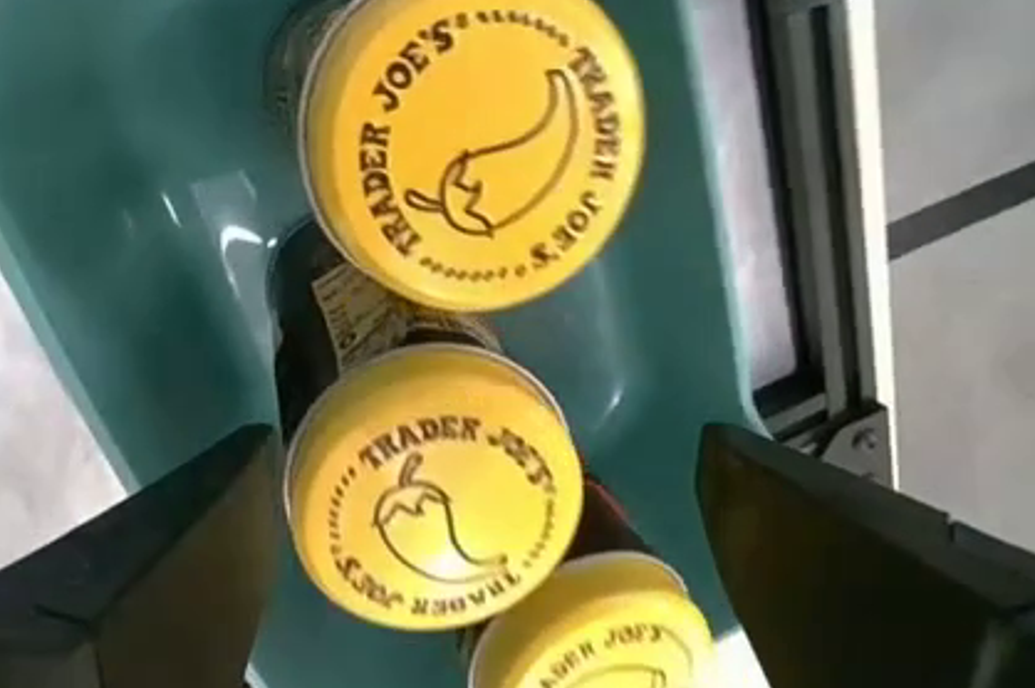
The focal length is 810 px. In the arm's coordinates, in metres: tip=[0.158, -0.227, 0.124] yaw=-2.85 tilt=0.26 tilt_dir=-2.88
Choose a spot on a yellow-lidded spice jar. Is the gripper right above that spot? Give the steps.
Yellow-lidded spice jar: at (432, 454)
Spot straight below the gripper: (462, 408)
Error right in the picture ≈ -0.005 m
Error up in the picture ≈ -0.007 m
Picture right, in the arm's axes = (cos(yaw), sin(yaw)) = (cos(-2.85), sin(-2.85)) = (-0.958, -0.287)
Picture up, in the arm's axes = (-sin(yaw), cos(yaw)) = (0.287, -0.958)
Move = error right × picture right + error up × picture up = -0.005 × (-0.958, -0.287) + (-0.007) × (0.287, -0.958) = (0.003, 0.008) m
New position = tip + move = (0.158, -0.227) + (0.003, 0.008) = (0.161, -0.219) m
Distance to move = √(0.003² + 0.008²) = 0.009 m
Lined up (within 0.02 m)? 0.009 < 0.02, so yes
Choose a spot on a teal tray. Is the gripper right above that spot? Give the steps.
Teal tray: at (117, 144)
Spot straight below the gripper: (462, 408)
Error right in the picture ≈ -0.055 m
Error up in the picture ≈ 0.026 m
Picture right, in the arm's axes = (cos(yaw), sin(yaw)) = (cos(-2.85), sin(-2.85)) = (-0.958, -0.287)
Picture up, in the arm's axes = (-sin(yaw), cos(yaw)) = (0.287, -0.958)
Move = error right × picture right + error up × picture up = -0.055 × (-0.958, -0.287) + 0.026 × (0.287, -0.958) = (0.060, -0.009) m
New position = tip + move = (0.158, -0.227) + (0.060, -0.009) = (0.218, -0.236) m
Distance to move = √(0.060² + (-0.009)²) = 0.061 m
Lined up (within 0.02 m)? 0.061 ≥ 0.02, so no
